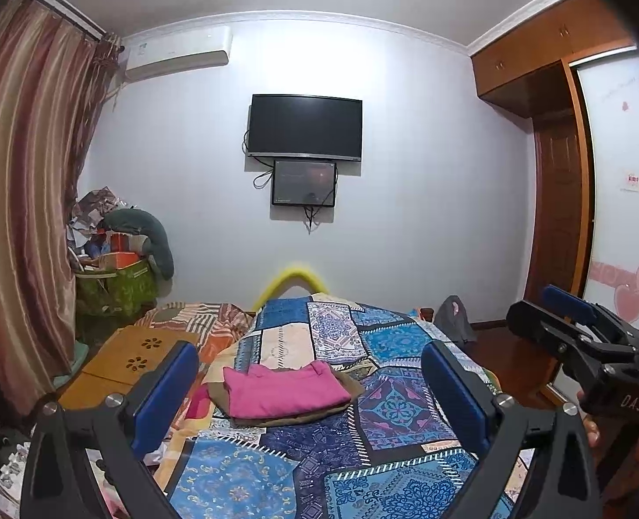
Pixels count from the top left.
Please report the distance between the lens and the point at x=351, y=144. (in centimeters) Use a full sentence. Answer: The z-distance from the camera to the point at x=351, y=144 is 161.8 cm.
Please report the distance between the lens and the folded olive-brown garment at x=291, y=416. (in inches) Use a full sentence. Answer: In camera coordinates, the folded olive-brown garment at x=291, y=416 has a depth of 19.4 in.
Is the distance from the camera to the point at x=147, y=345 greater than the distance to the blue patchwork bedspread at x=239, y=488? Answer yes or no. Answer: yes
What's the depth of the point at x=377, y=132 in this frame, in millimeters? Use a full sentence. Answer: From where the picture was taken, the point at x=377, y=132 is about 1683 mm away.
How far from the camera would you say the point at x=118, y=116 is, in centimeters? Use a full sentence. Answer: The point at x=118, y=116 appears at a camera distance of 141.9 cm.
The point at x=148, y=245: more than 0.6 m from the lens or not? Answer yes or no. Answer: yes
